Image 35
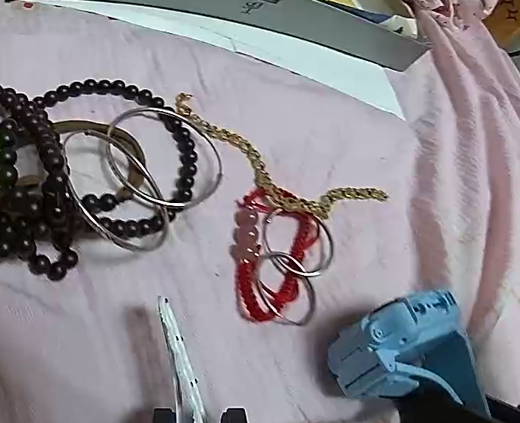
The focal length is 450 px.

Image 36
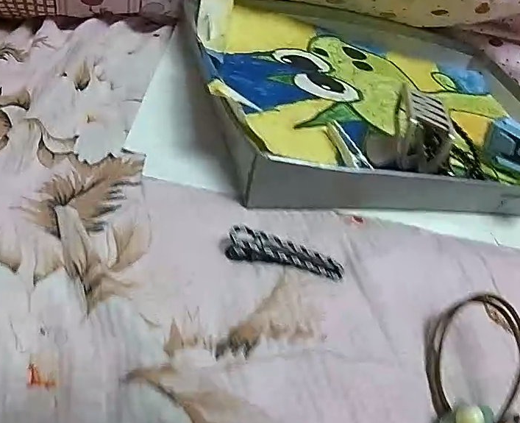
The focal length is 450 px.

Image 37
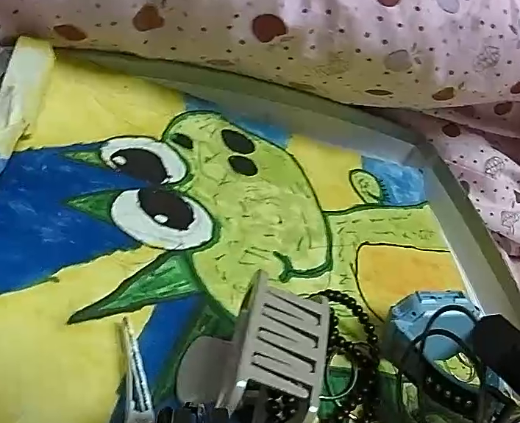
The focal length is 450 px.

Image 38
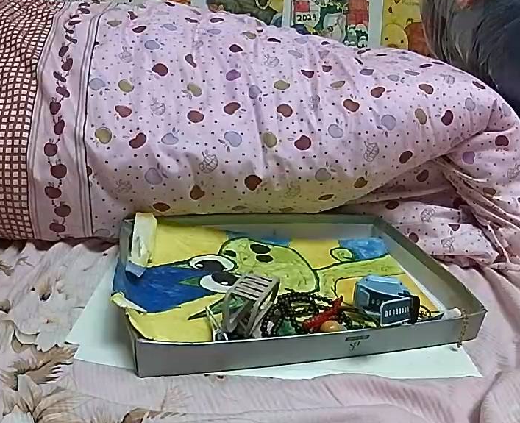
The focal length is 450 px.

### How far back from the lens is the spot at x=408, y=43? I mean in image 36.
Measured from the camera, the spot at x=408, y=43 is 0.459 m away.

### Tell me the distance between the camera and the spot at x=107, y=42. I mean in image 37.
The spot at x=107, y=42 is at a depth of 0.241 m.

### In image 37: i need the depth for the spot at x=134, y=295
Along the camera's viewing axis, the spot at x=134, y=295 is 0.191 m out.

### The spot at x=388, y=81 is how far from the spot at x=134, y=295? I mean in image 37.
The distance from the spot at x=134, y=295 to the spot at x=388, y=81 is 0.208 m.

